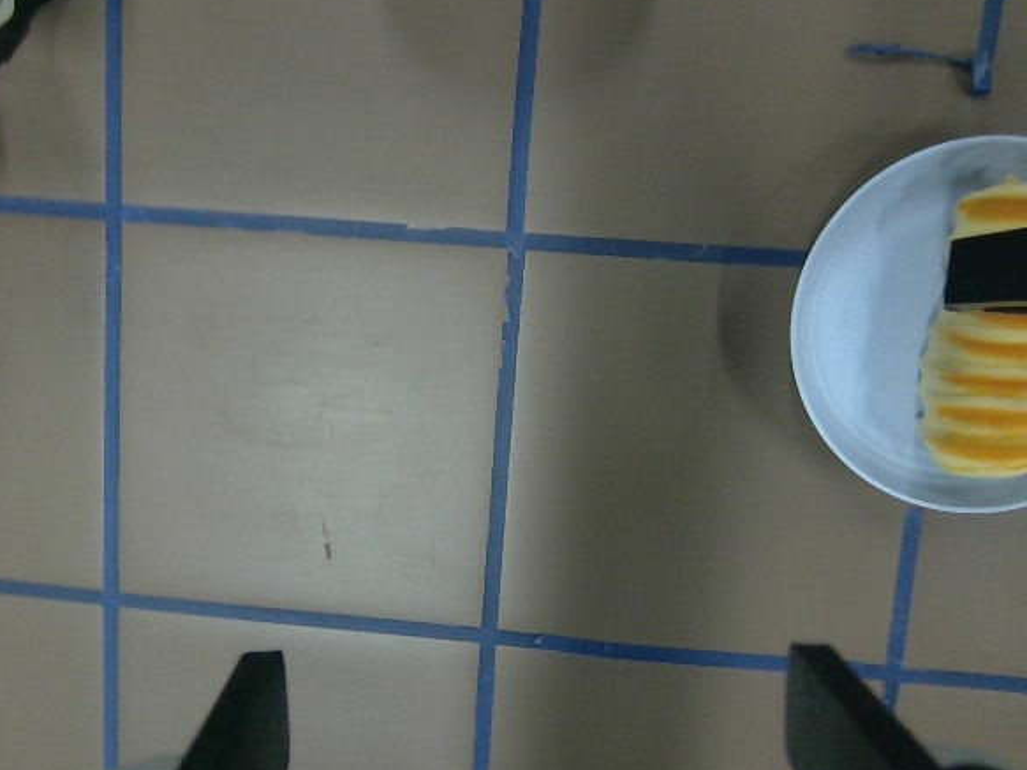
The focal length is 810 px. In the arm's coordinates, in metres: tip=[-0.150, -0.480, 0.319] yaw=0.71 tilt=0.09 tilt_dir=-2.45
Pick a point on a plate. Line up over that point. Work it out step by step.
Plate: pixel (872, 279)
Going straight down, the gripper lands at: (540, 410)
Offset right in the image ≈ 0.186 m
Offset up in the image ≈ 0.076 m
Image right, in the arm's axes = (cos(yaw), sin(yaw)) = (cos(0.71), sin(0.71)) = (0.758, 0.652)
Image up, in the arm's axes = (-sin(yaw), cos(yaw)) = (-0.652, 0.758)
Move = offset right × image right + offset up × image up = 0.186 × (0.758, 0.652) + 0.076 × (-0.652, 0.758) = (0.091, 0.179) m
Target = tip + move = (-0.150, -0.480) + (0.091, 0.179) = (-0.059, -0.301) m
Length of the move = √(0.091² + 0.179²) = 0.201 m
Lined up to begin with (within 0.02 m)? 0.201 ≥ 0.02, so no
